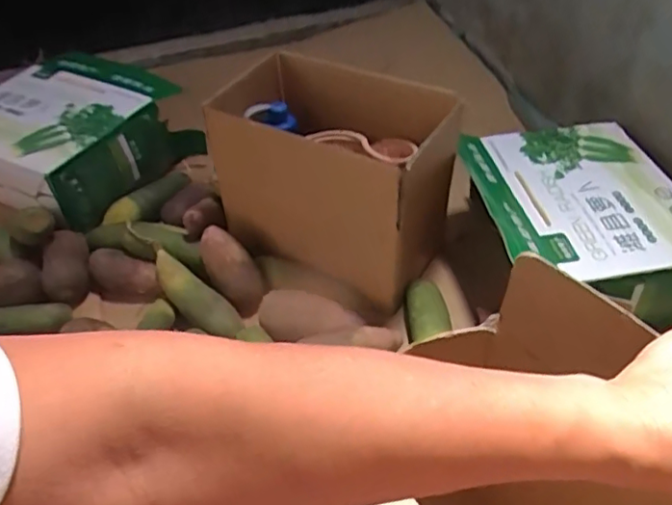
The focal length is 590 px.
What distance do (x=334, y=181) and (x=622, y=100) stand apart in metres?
0.608

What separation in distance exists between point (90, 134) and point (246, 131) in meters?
0.367

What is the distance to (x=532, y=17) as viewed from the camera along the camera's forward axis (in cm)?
131.4

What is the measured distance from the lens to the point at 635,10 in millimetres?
1014

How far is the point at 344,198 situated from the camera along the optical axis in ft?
2.843

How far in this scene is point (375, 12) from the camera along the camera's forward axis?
1.747 m

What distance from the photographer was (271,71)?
0.969 meters

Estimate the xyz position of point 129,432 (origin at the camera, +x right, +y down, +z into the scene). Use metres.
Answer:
(-0.071, 0.062, 0.203)

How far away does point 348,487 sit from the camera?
0.787 feet

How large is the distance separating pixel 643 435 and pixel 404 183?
1.804 ft

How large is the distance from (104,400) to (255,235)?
2.593 feet

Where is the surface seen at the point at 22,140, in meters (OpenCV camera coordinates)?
(-0.543, -0.194, 1.029)

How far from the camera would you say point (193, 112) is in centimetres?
120.3

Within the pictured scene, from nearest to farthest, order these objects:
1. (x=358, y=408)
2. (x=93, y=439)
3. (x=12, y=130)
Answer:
(x=93, y=439) < (x=358, y=408) < (x=12, y=130)

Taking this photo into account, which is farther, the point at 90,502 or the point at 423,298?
the point at 423,298

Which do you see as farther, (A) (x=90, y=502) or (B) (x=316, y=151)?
(B) (x=316, y=151)

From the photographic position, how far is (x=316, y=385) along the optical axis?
227 mm

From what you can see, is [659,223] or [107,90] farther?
[107,90]

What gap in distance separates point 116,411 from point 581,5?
121.0 centimetres

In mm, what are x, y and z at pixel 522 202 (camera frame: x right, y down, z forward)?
(285, -76, 908)

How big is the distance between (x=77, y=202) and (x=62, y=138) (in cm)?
11.5

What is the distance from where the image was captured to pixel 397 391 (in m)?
0.240

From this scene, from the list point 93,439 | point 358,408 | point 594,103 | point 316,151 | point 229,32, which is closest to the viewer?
point 93,439
